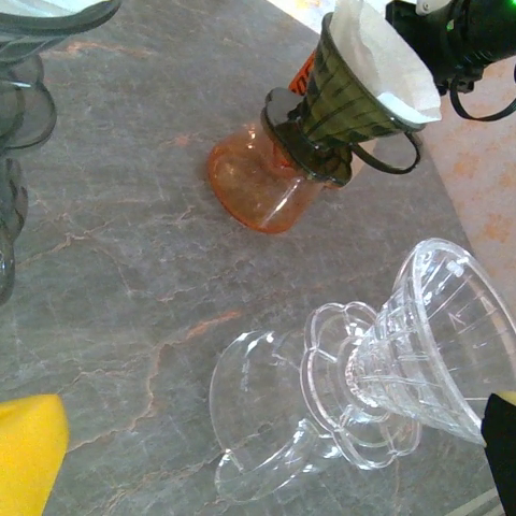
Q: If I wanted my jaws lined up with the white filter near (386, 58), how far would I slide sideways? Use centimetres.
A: 7.2 centimetres right, more or less.
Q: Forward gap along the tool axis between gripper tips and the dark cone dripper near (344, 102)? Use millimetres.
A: Still 231 millimetres.
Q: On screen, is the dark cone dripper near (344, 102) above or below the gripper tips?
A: The dark cone dripper near (344, 102) appears above the gripper tips in the picture.
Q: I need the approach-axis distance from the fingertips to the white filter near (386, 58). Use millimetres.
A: 233 millimetres or so.
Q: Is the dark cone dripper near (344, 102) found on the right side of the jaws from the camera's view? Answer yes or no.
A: Yes.
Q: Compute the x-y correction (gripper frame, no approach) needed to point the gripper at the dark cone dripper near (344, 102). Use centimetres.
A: Move 4.7 centimetres right and 4.3 centimetres up.
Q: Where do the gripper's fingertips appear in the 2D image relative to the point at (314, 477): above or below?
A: The gripper's fingertips appear above the point at (314, 477) in the 2D image.
